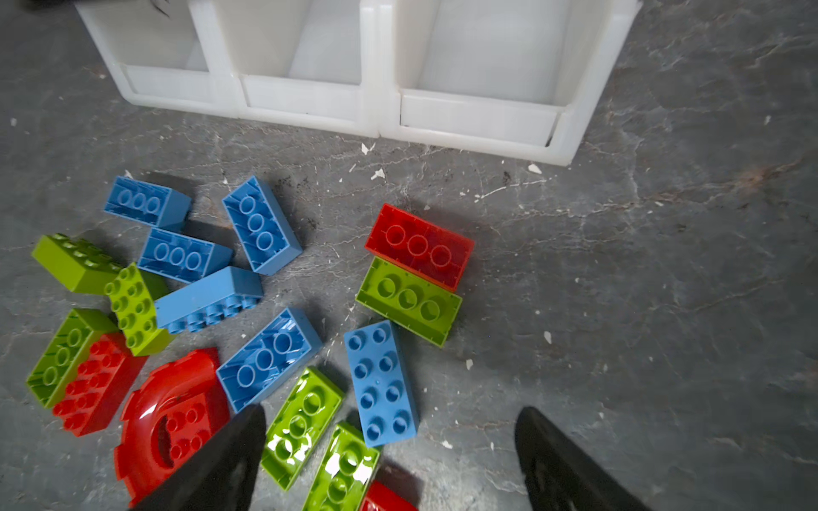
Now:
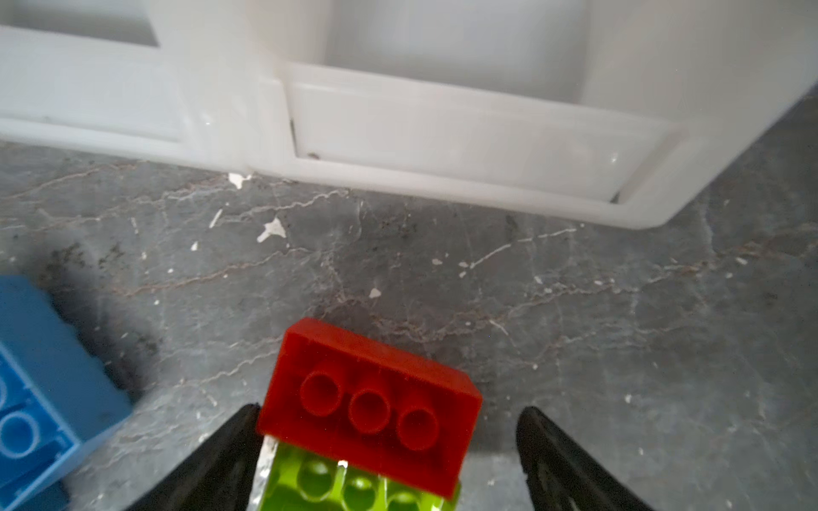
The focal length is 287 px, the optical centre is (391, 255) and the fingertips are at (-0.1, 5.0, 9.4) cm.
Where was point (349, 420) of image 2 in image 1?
[407, 249]
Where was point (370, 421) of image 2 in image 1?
[417, 251]
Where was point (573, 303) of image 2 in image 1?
[542, 221]
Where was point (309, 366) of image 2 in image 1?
[391, 222]
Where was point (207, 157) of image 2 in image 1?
[363, 127]
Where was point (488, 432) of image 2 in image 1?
[484, 290]
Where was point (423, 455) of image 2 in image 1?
[443, 273]
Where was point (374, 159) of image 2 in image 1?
[432, 127]
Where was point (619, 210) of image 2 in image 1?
[549, 151]
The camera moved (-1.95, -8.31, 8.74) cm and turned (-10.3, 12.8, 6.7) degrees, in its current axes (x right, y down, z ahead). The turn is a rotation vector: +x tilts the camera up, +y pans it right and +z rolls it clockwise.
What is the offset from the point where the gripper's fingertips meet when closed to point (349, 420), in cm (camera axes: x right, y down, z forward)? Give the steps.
In image 1: (407, 249)
Lens distortion: small
Corrected for the turn = (407, 249) rotated by (10.3, -12.8, -6.7) degrees = (338, 198)
Shift in y = 198 − 420 = -222 px
Pixels from centre = 198 − 255 = -57 px
Depth = (focal length × move down − pixels from centre × move ahead) / shift = (287 × (-8.31) − (-57) × 8.74) / (-222) = (-2384.97 − (-498.18)) / (-222) = -1886.79 / (-222) = 8.5 cm
Right of the camera ≈ -1.2 cm
Down from the camera ≈ 4.6 cm
From the fingertips = (right, down, depth) − fingertips = (-1.2, 4.6, 8.5) − (-0.1, 5.0, 9.4) = (-1.1, -0.4, -0.9) cm
Between the fingers? yes
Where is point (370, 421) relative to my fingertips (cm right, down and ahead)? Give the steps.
In image 1: (417, 251)
Lens distortion: small
Corrected for the turn = (417, 251) rotated by (10.3, -12.8, -6.7) degrees = (349, 199)
Shift in y = 199 − 421 = -222 px
Pixels from centre = 199 − 255 = -56 px
Depth = (focal length × move down − pixels from centre × move ahead) / shift = (287 × (-8.31) − (-56) × 8.74) / (-222) = (-2384.97 − (-489.44)) / (-222) = -1895.53 / (-222) = 8.5 cm
Right of the camera ≈ -0.6 cm
Down from the camera ≈ 4.6 cm
From the fingertips = (right, down, depth) − fingertips = (-0.6, 4.6, 8.5) − (-0.1, 5.0, 9.4) = (-0.5, -0.4, -0.9) cm
Between the fingers? yes
